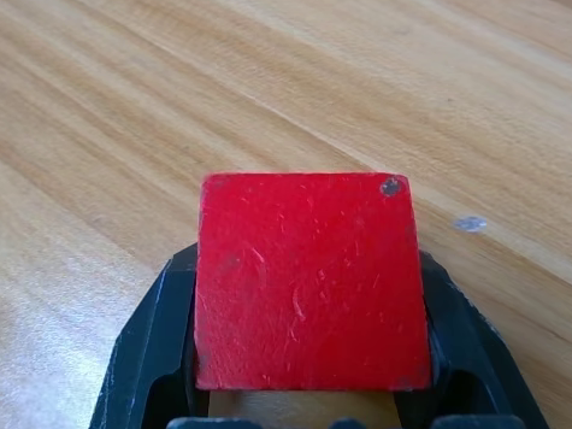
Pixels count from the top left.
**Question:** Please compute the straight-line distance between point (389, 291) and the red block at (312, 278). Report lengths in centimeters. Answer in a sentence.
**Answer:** The distance separating point (389, 291) and the red block at (312, 278) is roughly 1.5 centimeters.

